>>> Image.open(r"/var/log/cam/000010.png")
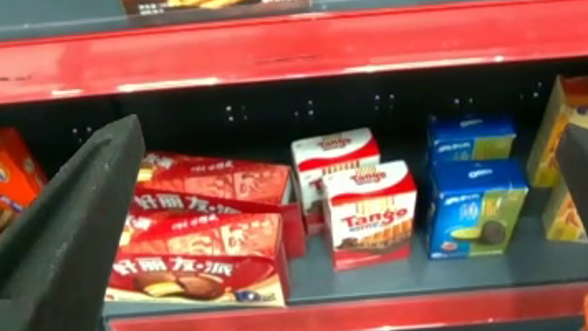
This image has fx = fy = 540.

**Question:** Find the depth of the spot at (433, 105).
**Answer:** The camera is 75 centimeters from the spot at (433, 105).

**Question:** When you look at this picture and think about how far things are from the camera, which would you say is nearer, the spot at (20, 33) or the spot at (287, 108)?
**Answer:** I'd say the spot at (20, 33).

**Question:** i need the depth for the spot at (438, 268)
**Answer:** About 65 centimeters.

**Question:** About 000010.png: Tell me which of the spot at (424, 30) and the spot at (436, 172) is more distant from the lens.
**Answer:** The spot at (436, 172) sits farther back.

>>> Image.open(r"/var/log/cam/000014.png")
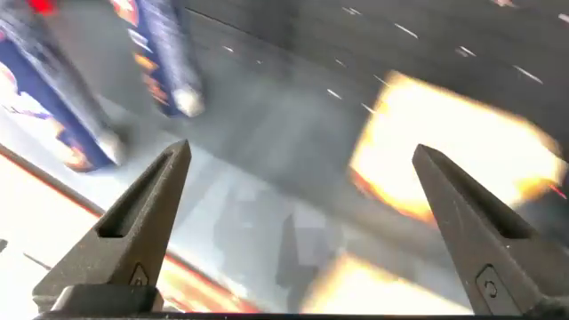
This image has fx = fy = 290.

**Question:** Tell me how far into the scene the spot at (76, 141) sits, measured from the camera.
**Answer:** Maybe 30 centimeters.

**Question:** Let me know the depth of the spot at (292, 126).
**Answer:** About 42 centimeters from the camera.

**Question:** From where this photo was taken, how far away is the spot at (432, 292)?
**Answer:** It's about 30 centimeters away.

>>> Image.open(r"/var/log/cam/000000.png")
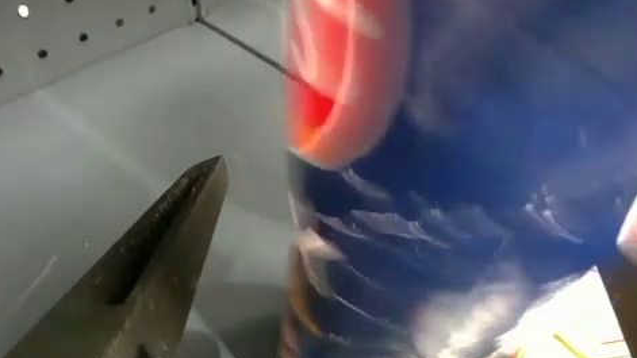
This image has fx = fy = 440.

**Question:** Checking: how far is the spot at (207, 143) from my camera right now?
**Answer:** Roughly 25 centimeters from the viewpoint.

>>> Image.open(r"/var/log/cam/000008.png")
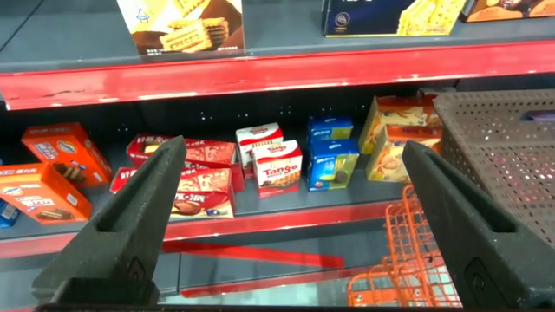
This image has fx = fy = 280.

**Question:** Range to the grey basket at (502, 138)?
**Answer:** It's about 43 centimeters away.

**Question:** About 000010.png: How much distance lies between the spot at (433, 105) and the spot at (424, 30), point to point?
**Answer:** ~44 centimeters

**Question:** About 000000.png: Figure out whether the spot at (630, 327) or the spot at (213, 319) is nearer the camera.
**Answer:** The spot at (630, 327) is nearer the lens.

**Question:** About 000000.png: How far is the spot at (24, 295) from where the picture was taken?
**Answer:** The depth is 19 centimeters.

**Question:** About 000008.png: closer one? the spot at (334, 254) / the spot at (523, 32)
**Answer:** Going with the spot at (523, 32).

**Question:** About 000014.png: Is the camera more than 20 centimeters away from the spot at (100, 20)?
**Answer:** yes

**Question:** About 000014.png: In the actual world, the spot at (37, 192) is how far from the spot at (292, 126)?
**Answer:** My estimate is 32 centimeters.

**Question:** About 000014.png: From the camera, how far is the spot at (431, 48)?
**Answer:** Depth: 31 centimeters.

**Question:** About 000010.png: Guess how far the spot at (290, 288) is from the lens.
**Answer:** Somewhere near 64 centimeters.

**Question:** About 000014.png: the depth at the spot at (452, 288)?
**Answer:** 31 centimeters from the camera.

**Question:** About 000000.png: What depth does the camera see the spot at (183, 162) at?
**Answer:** The camera is 24 centimeters from the spot at (183, 162).

